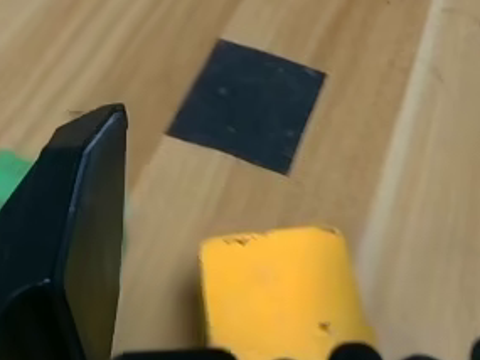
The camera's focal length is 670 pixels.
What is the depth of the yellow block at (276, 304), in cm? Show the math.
True size ≈ 4.1 cm
Edge pixels: (202, 312), (358, 296)
Size in the image = sqrt((358 - 202)^2 + (312 - 296)^2) = 157 px
Depth = focal length * true size / size in the image = 670 * 4.1 / 157 = 17.5 cm
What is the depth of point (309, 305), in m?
0.171
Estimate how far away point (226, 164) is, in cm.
24.3
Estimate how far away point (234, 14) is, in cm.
29.5
